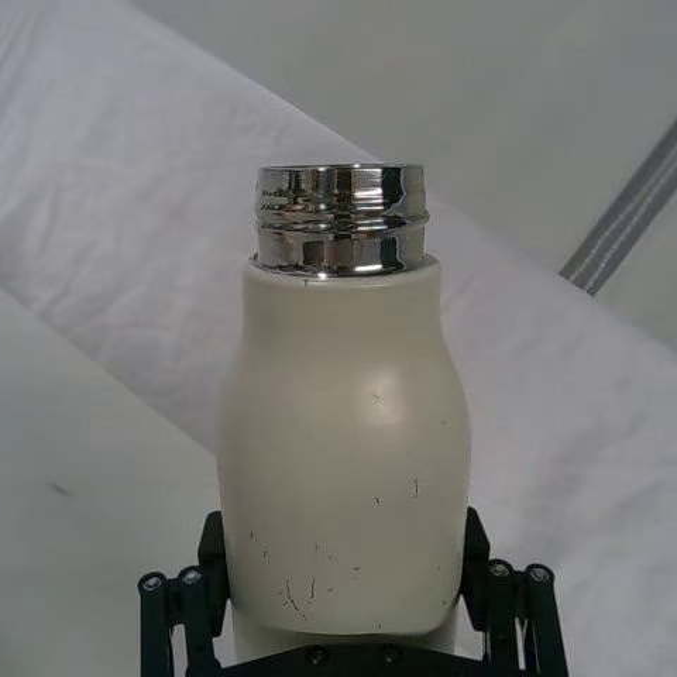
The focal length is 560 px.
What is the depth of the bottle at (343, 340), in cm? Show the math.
Actual size ≈ 10.9 cm
Opposite edges: (343, 165), (343, 633)
Apparent size = 633 − 165 = 468 px
Depth = focal length × actual size ÷ apparent size = 560 × 10.9 ÷ 468 = 13.0 cm
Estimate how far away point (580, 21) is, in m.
0.69
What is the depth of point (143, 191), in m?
0.58
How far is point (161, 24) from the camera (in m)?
0.57
